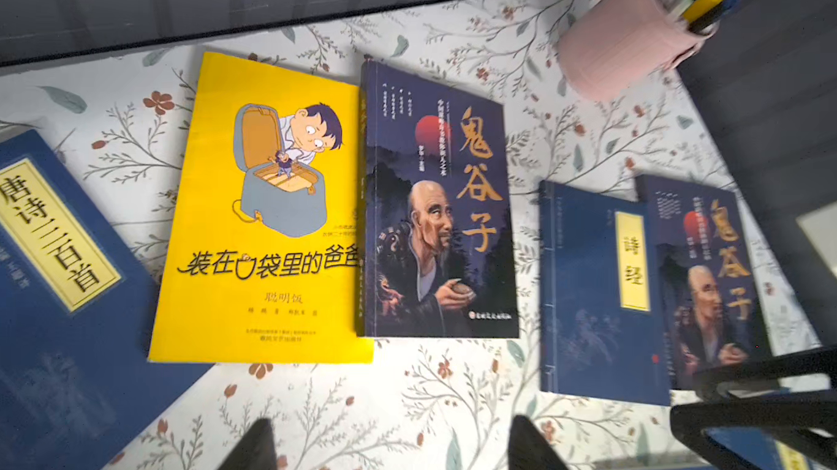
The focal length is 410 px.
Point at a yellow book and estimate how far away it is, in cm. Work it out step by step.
Pixel: (260, 292)
Edge pixels: (261, 362), (266, 64)
Size in the image = sqrt((266 - 261)^2 + (362 - 64)^2) = 298 px
Physical size ≈ 21.0 cm
Distance = focal length * physical size / size in the image = 410 * 21.0 / 298 = 28.9 cm
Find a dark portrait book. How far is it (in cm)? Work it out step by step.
Pixel: (439, 267)
Edge pixels: (440, 84), (440, 336)
Size in the image = 336 - 84 = 252 px
Physical size ≈ 20.6 cm
Distance = focal length * physical size / size in the image = 410 * 20.6 / 252 = 33.5 cm
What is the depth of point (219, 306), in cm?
26.7
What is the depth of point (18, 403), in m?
0.222
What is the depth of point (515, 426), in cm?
9.1
